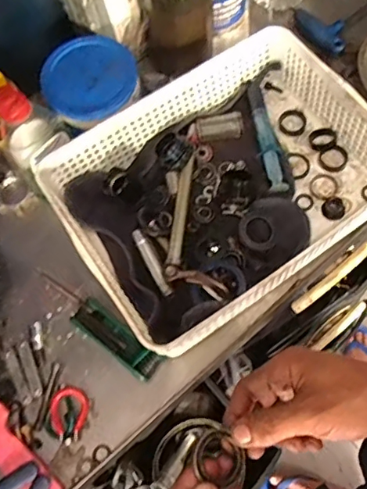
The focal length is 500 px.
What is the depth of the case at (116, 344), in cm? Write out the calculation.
Edge pixels: (78, 308), (155, 370)
Physical size ≈ 10.3 cm
Size in pixels = sqrt((155 - 78)^2 + (370 - 308)^2) = 99 px
Distance = focal length * physical size / size in pixels = 500 * 10.3 / 99 = 52.0 cm
